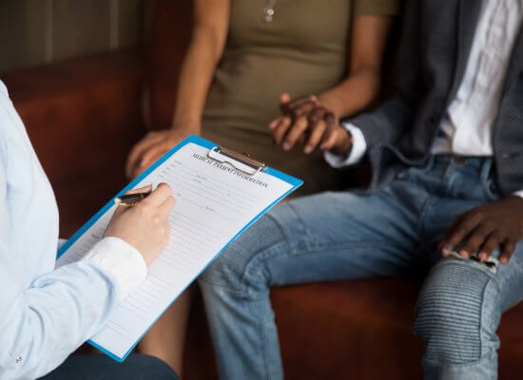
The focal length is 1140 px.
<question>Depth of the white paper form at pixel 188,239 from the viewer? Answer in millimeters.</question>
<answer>approx. 1243 mm</answer>
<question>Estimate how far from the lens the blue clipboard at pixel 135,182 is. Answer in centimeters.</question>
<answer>approx. 133.2 cm</answer>
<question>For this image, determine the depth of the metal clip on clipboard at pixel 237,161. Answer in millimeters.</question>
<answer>approx. 1316 mm</answer>
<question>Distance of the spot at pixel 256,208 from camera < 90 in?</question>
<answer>yep</answer>
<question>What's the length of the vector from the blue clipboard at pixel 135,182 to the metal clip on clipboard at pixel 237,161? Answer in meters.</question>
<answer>approx. 0.123 m</answer>
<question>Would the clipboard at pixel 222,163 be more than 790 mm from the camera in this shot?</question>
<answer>yep</answer>
